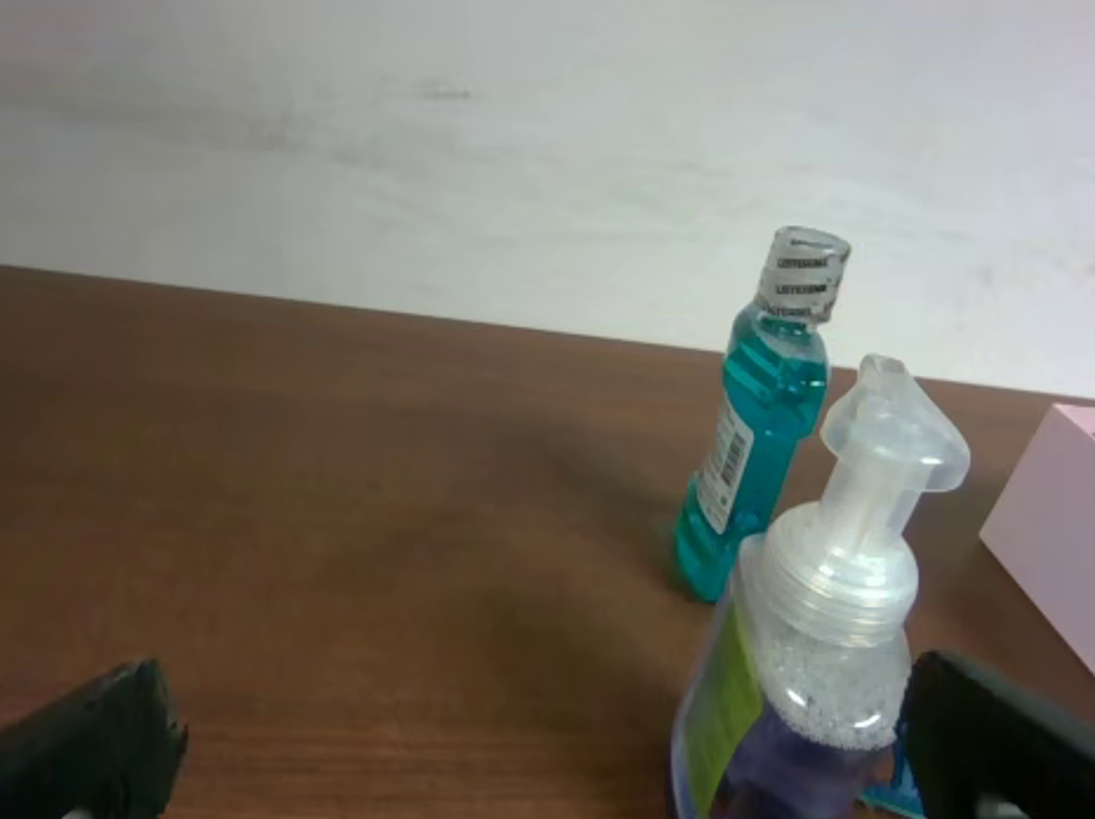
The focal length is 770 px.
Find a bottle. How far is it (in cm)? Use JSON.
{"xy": [785, 728], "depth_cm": 19.2}
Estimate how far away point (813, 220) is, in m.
0.595
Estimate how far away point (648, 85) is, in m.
0.542
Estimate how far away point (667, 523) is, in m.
0.423
